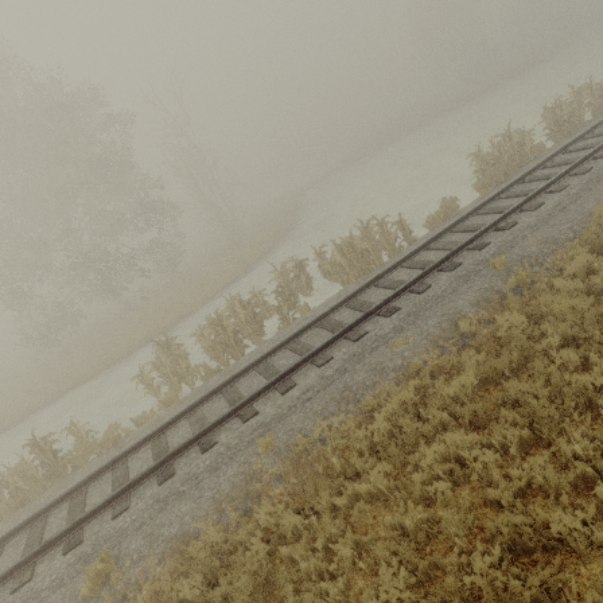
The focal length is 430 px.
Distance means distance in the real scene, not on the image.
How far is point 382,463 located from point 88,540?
567 centimetres

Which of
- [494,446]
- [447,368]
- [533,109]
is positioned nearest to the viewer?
[494,446]

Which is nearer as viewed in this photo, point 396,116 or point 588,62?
point 588,62

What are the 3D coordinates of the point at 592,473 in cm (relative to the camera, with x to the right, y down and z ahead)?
(337, 200, 493)

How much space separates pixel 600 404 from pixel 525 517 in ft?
7.29

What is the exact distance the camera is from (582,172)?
1174cm

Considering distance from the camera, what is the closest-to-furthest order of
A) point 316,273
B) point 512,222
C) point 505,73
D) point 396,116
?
point 512,222 < point 316,273 < point 505,73 < point 396,116

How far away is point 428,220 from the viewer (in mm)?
14987

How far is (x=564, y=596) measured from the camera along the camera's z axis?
4.17 metres

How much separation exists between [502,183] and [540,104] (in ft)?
58.7

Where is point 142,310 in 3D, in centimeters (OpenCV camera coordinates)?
(-1054, 65, 2832)

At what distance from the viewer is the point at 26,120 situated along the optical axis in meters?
26.8

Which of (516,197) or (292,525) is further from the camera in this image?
(516,197)

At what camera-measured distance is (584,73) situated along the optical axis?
3030 centimetres

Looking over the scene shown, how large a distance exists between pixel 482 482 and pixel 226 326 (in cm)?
896

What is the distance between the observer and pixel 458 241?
38.3ft

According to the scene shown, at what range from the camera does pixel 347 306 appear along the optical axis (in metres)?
11.4

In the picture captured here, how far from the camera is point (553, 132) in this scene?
17.0m

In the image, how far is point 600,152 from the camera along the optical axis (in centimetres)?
1236

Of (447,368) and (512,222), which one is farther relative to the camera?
(512,222)

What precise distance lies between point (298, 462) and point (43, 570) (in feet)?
16.6

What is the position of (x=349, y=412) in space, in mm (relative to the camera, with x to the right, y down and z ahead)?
(873, 2055, 7819)
